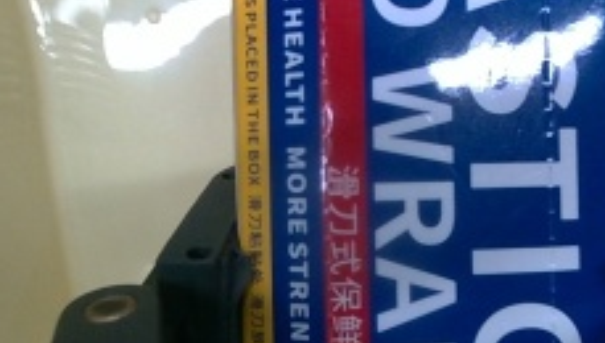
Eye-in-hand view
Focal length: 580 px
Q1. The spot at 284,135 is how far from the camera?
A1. around 79 millimeters

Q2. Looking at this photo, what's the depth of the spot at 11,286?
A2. around 286 millimeters

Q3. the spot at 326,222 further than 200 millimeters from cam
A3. no

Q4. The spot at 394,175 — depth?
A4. around 77 millimeters

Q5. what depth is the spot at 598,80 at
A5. around 76 millimeters

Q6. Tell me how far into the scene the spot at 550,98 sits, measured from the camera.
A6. around 76 millimeters

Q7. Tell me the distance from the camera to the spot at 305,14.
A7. around 78 millimeters

